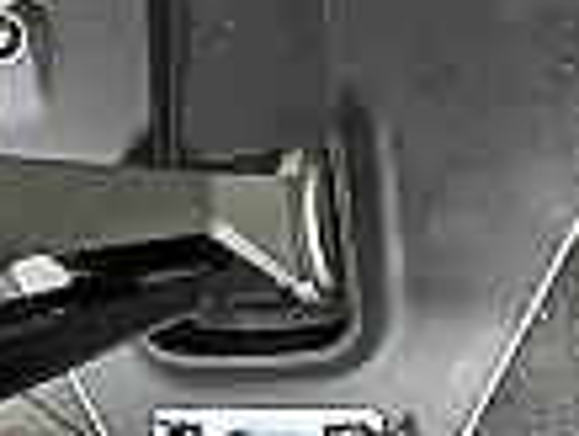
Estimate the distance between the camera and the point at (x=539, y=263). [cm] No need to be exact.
35 centimetres
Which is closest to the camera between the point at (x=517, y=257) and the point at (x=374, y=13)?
the point at (x=517, y=257)
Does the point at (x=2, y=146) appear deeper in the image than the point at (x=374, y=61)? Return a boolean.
true
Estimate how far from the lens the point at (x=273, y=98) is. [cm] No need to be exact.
48 centimetres
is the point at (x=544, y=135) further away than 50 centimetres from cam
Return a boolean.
false
